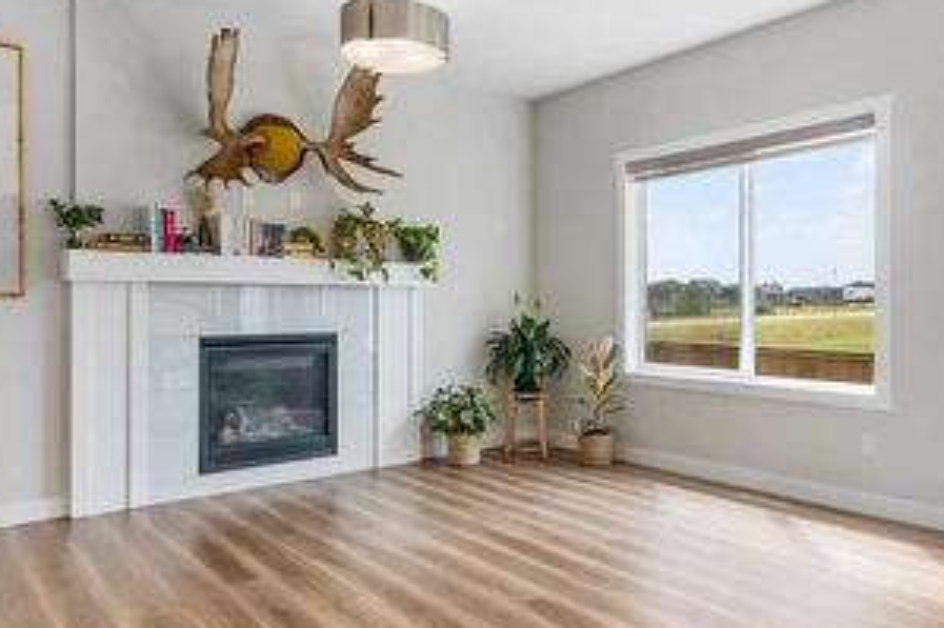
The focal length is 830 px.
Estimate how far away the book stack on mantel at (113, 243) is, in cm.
443.0
